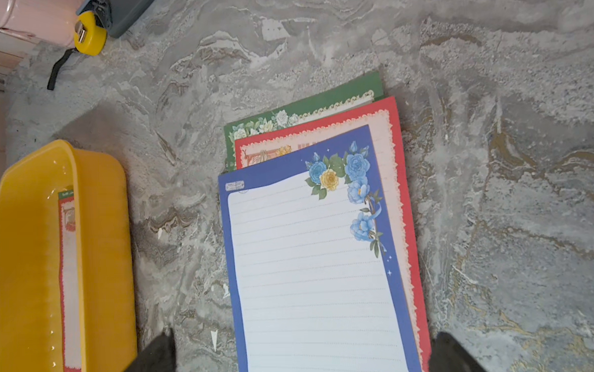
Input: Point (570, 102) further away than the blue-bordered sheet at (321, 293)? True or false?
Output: false
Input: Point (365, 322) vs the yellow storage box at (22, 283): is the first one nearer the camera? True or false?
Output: true
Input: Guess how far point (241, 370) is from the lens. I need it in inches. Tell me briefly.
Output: Point (241, 370) appears at a camera distance of 13.0 inches.
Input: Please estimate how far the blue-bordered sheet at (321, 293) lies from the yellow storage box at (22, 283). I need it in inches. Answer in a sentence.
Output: The 3D distance between the blue-bordered sheet at (321, 293) and the yellow storage box at (22, 283) comes to 19.0 inches.
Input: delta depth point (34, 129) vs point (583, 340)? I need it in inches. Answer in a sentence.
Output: Along the optical axis, point (34, 129) is offset behind point (583, 340) by 17.2 inches.
